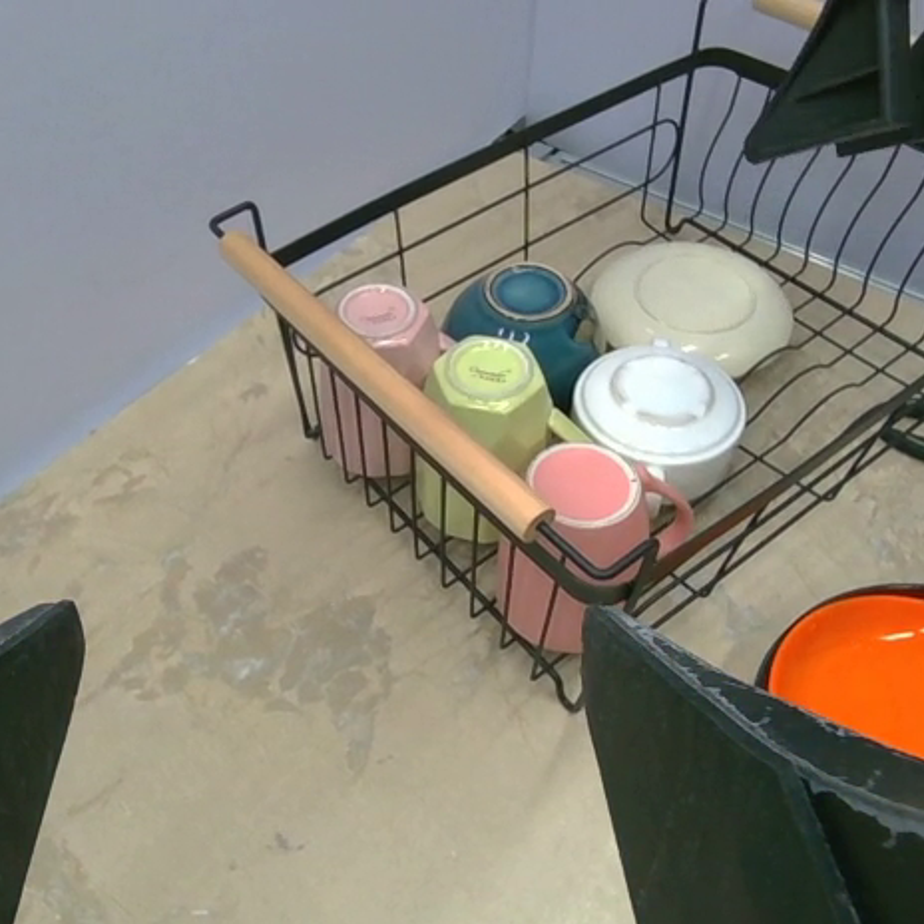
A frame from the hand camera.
Would panning the wrist camera slightly left bring the red-orange plate seen at (895, 666) nearer the image centre?
a. yes b. no
Answer: b
If the red-orange plate seen at (895, 666) were pushed directly away from the centre of the photo, which way would it move in the image, left or right?
a. right b. left
Answer: a
